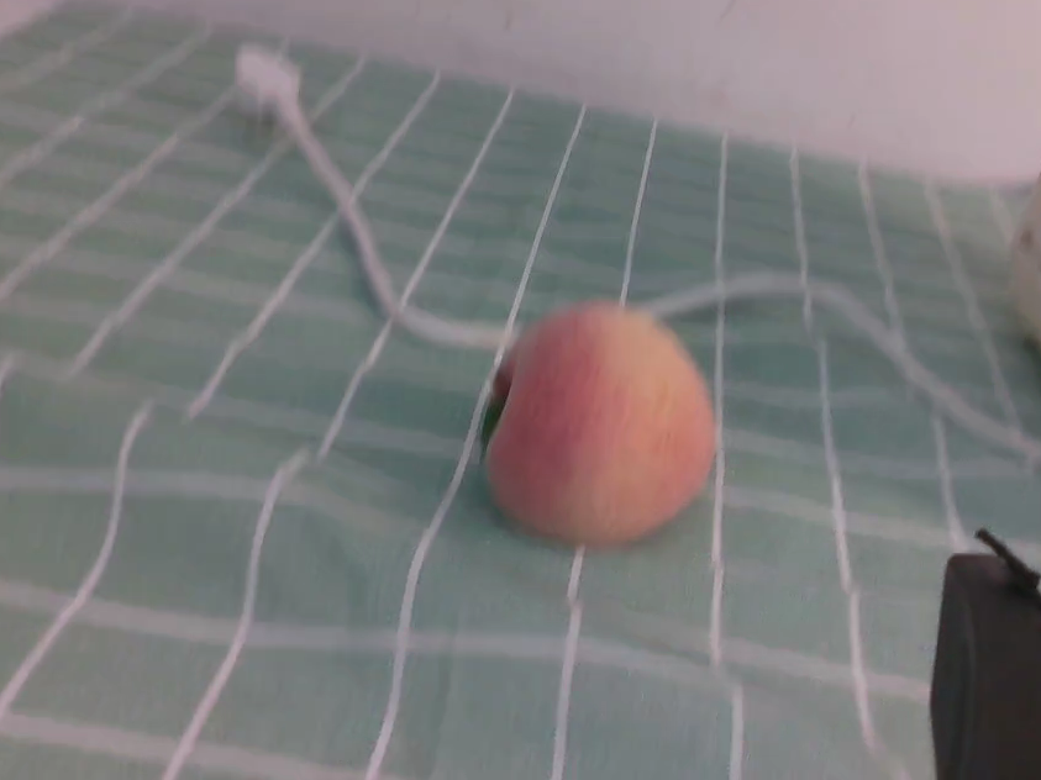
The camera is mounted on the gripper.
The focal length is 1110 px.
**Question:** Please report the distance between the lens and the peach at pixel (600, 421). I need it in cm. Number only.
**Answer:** 34.1

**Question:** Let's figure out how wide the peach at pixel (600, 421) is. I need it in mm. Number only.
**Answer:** 75

